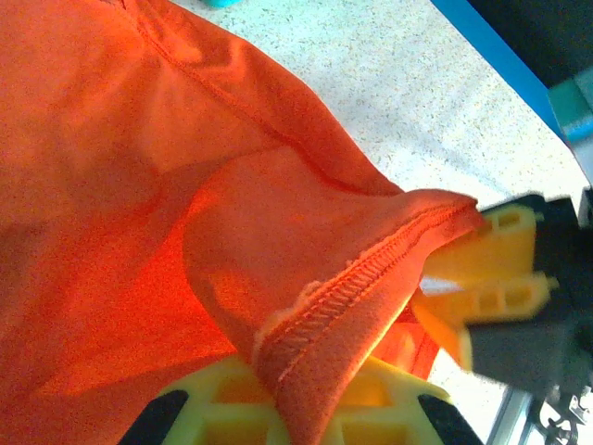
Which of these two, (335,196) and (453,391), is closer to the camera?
(335,196)

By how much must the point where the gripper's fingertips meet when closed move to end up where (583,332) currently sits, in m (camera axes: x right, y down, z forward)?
(0.108, 0.008, 0.043)

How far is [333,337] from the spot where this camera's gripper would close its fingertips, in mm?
21

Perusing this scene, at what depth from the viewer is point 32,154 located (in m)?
0.261

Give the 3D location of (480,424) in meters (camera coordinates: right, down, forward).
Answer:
(0.175, 0.192, 0.340)

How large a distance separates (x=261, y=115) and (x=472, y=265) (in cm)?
21.9

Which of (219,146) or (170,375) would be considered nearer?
(170,375)

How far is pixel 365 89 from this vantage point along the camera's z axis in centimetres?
39.3

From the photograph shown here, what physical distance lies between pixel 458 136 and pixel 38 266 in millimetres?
429

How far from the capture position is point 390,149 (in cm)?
38.4

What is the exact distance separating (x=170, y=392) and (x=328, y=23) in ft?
1.385

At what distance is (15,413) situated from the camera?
0.701 feet

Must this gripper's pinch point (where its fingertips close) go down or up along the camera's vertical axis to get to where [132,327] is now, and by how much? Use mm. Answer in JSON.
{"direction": "down", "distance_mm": 38}

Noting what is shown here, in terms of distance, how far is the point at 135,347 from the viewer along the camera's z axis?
9.50 inches

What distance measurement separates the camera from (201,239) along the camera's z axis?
0.248m

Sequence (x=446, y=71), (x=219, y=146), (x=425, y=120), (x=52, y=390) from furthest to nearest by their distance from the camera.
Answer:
(x=446, y=71)
(x=425, y=120)
(x=219, y=146)
(x=52, y=390)

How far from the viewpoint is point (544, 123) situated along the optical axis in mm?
487

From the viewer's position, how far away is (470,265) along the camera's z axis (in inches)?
7.48

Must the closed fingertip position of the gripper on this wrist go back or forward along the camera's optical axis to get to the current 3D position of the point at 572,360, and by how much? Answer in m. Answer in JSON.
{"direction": "forward", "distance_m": 0.049}

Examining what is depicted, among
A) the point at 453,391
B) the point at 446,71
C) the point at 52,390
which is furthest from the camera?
the point at 446,71

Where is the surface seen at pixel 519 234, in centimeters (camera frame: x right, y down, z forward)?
(10.7, 0.6, 17.2)

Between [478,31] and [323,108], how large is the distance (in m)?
0.335

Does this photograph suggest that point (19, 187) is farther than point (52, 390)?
Yes

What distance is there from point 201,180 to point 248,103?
0.285ft

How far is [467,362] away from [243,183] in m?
0.197

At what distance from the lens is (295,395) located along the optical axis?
62mm

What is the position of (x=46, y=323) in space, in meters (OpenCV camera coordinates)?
(-0.162, 0.066, 0.232)
